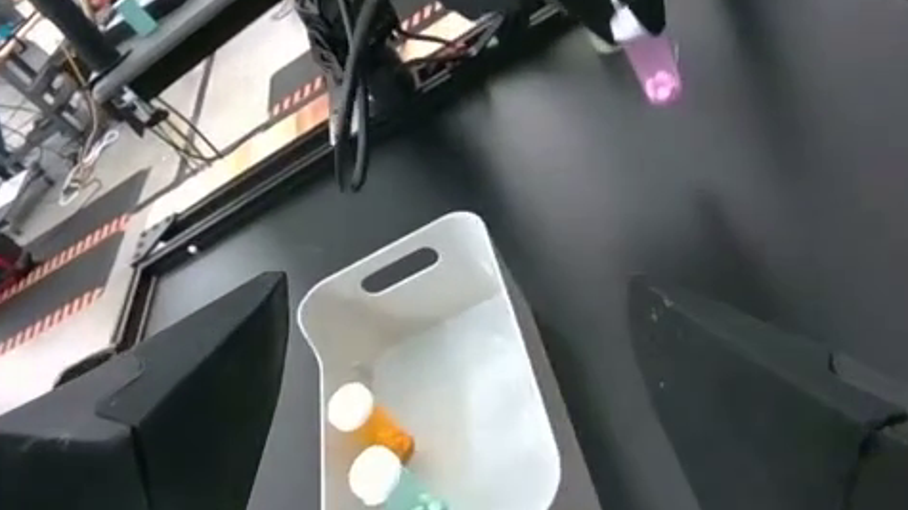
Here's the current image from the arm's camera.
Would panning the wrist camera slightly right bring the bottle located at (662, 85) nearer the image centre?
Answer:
Yes
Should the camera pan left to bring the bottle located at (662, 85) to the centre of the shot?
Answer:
No
